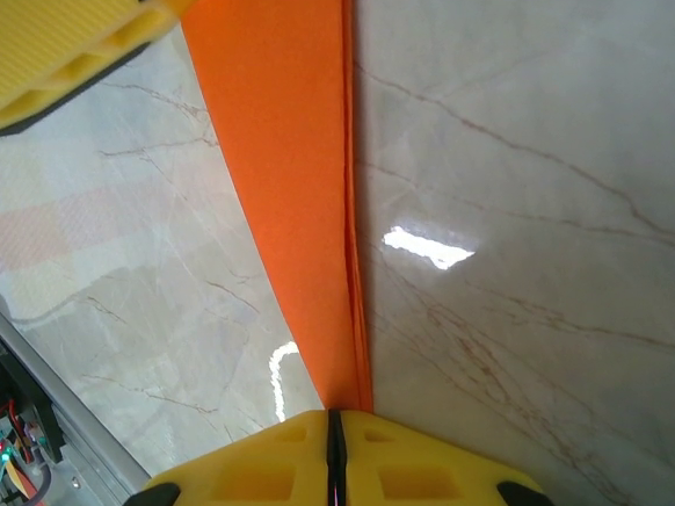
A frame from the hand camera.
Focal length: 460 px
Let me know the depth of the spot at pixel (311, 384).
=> 97 millimetres
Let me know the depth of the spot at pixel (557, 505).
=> 66 millimetres
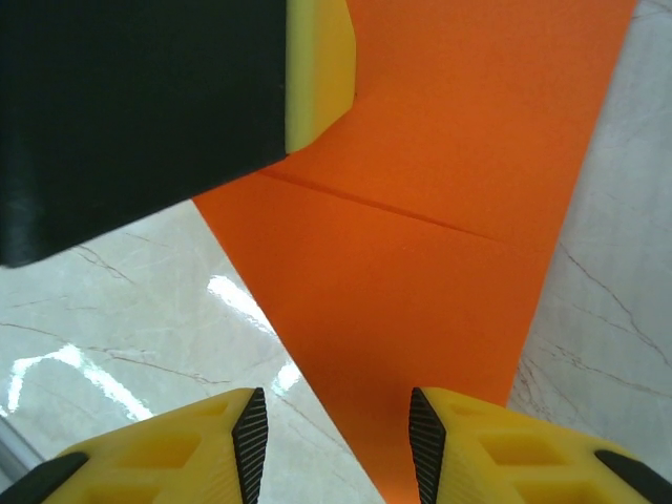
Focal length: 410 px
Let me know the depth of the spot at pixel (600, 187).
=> 101 millimetres
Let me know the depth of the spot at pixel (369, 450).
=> 124 millimetres
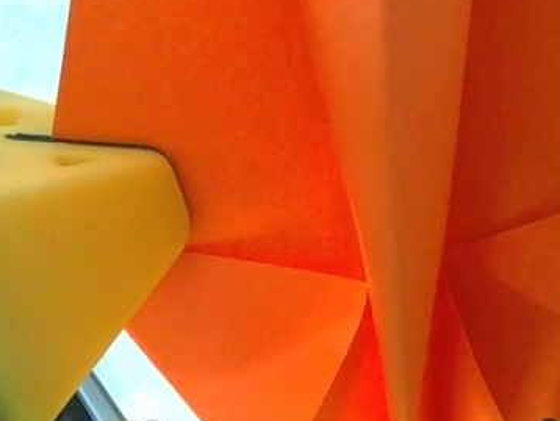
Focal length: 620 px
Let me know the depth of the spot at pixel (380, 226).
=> 78 millimetres
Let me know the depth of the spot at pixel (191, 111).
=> 90 millimetres
